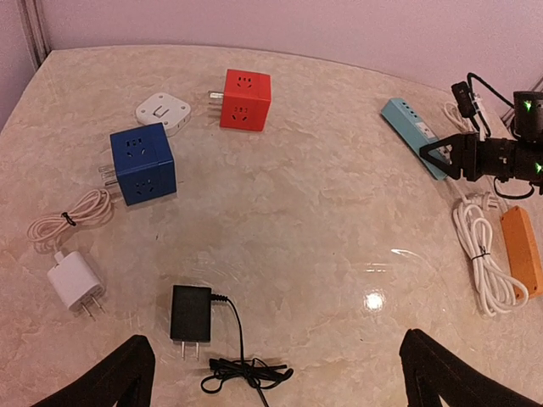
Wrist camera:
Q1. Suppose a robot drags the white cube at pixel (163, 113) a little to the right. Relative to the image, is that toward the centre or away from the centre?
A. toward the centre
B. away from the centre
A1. A

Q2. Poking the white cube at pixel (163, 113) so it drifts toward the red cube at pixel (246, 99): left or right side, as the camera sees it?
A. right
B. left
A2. B

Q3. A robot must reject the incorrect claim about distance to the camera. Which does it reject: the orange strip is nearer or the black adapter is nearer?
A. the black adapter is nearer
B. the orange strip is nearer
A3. B

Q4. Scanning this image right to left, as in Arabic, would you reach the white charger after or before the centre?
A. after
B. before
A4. A

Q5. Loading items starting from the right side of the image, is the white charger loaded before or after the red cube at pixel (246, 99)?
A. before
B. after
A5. B

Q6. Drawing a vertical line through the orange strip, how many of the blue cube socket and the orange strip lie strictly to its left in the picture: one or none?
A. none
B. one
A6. B

